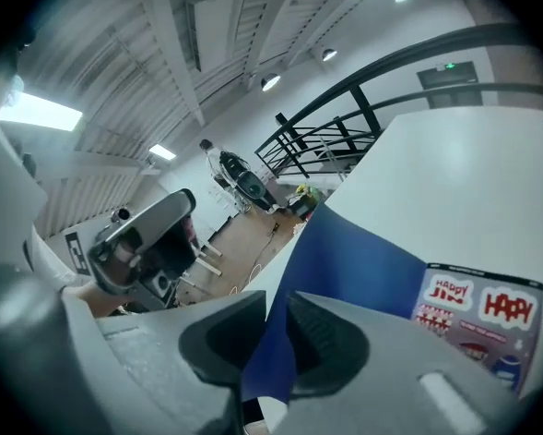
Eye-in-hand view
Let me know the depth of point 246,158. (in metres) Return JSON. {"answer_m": 4.03}
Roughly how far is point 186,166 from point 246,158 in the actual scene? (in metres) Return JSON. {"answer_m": 1.79}
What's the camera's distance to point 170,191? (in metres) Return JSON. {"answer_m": 3.61}
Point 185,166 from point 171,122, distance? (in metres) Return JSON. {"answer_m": 1.32}
